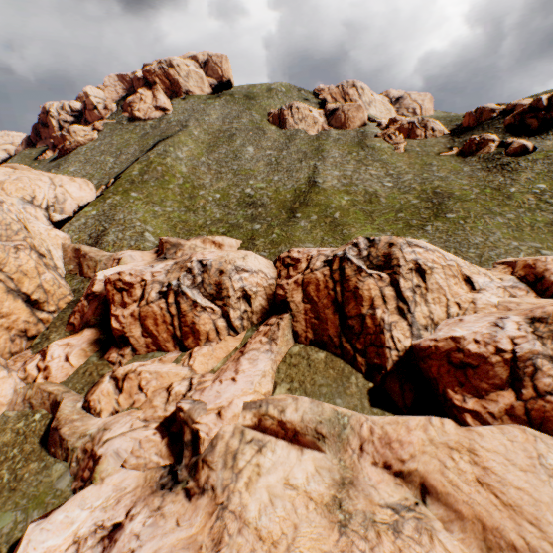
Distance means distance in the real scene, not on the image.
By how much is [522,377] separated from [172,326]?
26.8 m

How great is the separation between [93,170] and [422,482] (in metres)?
84.3

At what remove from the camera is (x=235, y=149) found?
71.3 meters

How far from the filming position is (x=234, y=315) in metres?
30.3

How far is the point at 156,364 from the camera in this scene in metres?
28.5

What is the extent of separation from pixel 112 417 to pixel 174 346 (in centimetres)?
738

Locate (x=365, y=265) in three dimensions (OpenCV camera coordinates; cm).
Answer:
(820, -106, 2912)

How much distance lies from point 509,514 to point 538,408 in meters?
6.26

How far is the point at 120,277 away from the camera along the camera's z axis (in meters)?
32.3

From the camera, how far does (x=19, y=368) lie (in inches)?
1187

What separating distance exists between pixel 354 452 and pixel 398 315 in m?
10.9

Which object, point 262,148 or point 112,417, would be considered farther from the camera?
point 262,148

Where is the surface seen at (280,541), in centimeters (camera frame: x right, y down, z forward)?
(17, 1143, 1403)

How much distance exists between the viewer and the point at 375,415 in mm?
21730

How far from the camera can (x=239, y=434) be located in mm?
20032

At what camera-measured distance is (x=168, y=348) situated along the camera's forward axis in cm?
3021

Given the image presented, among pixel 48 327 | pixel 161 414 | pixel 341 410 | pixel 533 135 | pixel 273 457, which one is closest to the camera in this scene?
pixel 273 457

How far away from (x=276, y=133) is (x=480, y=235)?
55.4m

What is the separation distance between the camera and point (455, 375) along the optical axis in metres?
20.6

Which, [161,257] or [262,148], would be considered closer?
[161,257]

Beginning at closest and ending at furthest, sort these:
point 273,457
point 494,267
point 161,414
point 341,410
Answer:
point 273,457
point 341,410
point 161,414
point 494,267

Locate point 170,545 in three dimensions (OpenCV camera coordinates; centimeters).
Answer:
(-489, 1235, 1496)

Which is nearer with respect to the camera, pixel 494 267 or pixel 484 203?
pixel 494 267
